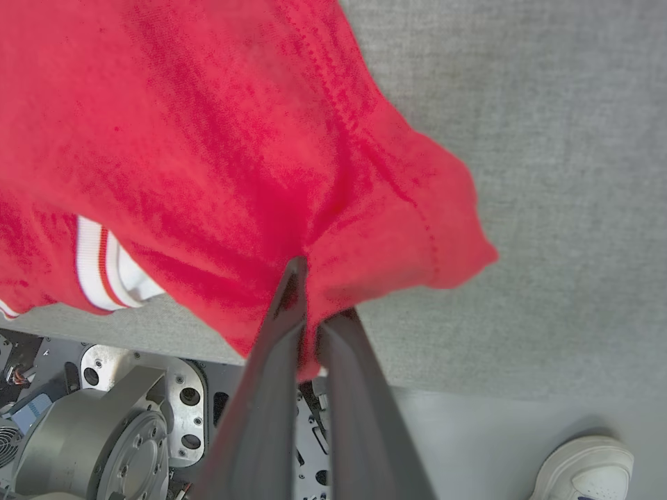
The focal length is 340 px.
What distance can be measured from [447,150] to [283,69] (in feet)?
0.205

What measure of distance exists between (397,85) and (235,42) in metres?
0.056

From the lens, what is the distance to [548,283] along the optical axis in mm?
137

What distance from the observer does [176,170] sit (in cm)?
11.7

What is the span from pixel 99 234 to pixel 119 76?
0.217 ft

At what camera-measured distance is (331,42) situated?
0.360 feet

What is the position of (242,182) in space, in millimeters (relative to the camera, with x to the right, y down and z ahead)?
(-33, -24, 121)

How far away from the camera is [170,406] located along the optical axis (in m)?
0.374

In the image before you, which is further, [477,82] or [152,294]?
[152,294]

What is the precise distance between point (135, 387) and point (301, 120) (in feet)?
1.165

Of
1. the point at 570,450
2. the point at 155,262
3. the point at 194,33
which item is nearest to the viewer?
the point at 194,33

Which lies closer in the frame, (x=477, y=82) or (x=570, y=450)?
(x=477, y=82)

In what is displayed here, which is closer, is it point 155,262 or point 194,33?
point 194,33

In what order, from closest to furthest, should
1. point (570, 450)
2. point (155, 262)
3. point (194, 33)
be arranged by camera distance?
point (194, 33) → point (155, 262) → point (570, 450)

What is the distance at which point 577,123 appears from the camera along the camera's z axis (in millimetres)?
118

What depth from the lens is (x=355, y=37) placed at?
4.50 inches

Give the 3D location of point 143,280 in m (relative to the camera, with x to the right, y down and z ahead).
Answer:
(-0.084, 0.014, 0.144)

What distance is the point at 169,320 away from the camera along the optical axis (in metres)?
0.177

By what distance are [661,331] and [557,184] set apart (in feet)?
0.259

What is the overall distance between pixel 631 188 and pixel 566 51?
2.08 inches

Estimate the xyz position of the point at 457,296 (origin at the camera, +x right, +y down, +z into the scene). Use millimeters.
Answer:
(50, 19, 142)

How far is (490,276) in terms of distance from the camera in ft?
0.452

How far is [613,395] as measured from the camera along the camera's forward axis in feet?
0.511
